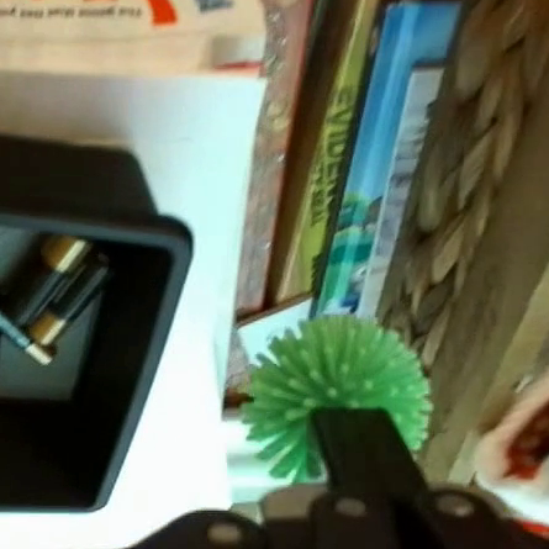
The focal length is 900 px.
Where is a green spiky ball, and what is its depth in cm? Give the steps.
Pixel: (338, 364)
Edge pixels: (244, 419), (419, 368)
Apparent size = √((419 - 244)² + (419 - 368)²) = 182 px
Actual size ≈ 3.6 cm
Distance from the camera = focal length · actual size / apparent size = 900 · 3.6 / 182 = 17.8 cm
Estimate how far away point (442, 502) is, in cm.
12.9
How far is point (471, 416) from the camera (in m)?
0.343
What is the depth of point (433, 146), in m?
0.370
